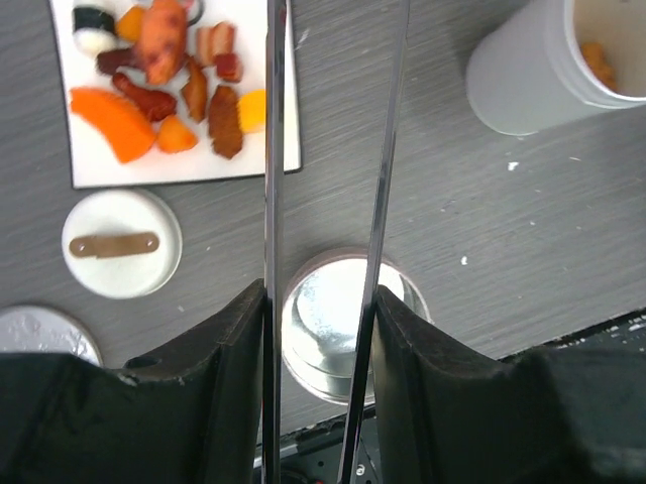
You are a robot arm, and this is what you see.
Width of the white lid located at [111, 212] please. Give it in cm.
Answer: Around 10.8cm across.
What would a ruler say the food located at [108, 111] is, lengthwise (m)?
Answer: My estimate is 0.078m.
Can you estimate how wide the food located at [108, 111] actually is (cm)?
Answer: Roughly 3.8cm.
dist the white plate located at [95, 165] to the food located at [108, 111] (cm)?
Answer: Looks like 5.2cm.
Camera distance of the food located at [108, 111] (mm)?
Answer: Approximately 345mm.
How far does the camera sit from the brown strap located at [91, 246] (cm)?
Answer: Approximately 36.4cm.
